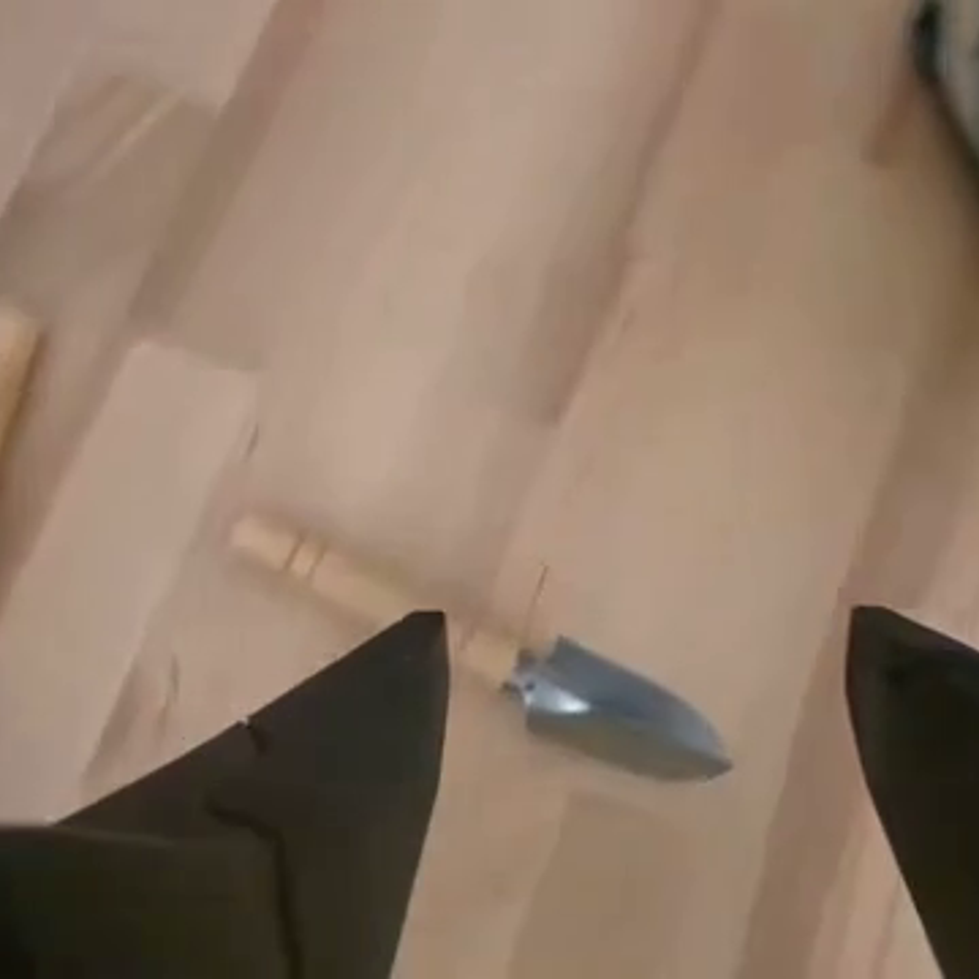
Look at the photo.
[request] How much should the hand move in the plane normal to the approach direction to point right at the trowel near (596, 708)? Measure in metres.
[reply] 0.002 metres to the left; 0.106 metres down.
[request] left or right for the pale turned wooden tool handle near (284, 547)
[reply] Left.
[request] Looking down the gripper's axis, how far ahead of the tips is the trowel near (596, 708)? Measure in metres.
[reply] 0.142 metres.
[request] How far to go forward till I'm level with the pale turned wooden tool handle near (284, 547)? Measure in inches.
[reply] 5.9 inches.
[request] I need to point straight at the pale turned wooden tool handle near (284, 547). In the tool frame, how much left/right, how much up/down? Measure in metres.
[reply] 0.098 metres to the left; 0.054 metres down.
